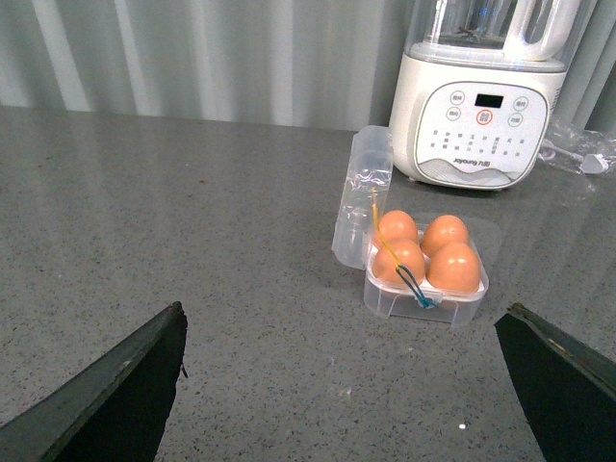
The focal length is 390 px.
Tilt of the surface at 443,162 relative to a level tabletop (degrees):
90°
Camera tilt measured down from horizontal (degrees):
32°
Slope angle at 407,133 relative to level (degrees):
89°
